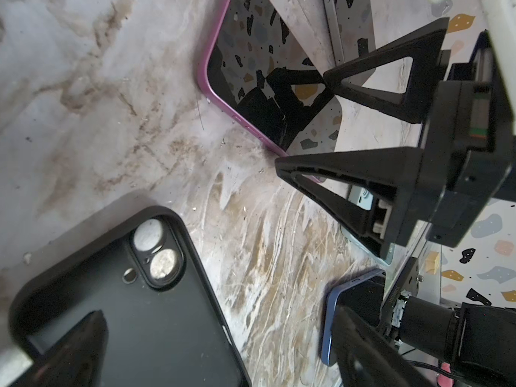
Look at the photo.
Q: Up or down from the gripper's aim in the wrist cam: how far to the black case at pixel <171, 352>?
A: Seen from the wrist camera, the black case sits off the gripper axis vertically, at 2.2 inches down.
Q: Estimate how much forward motion is left before the fingertips draw even with the black case.
A: The along-axis distance from the fingertips to the black case works out to 1.0 inches.
Q: State the distance between the gripper fingertips and the purple-rimmed phone at pixel <259, 77>.
A: Measured at the fingertips, my distance to the purple-rimmed phone at pixel <259, 77> is 5.1 inches.
Q: distance left right from fingers to the black case?
A: Relative to the jaws, the side-to-side position of the black case is 1.0 inches to the left.
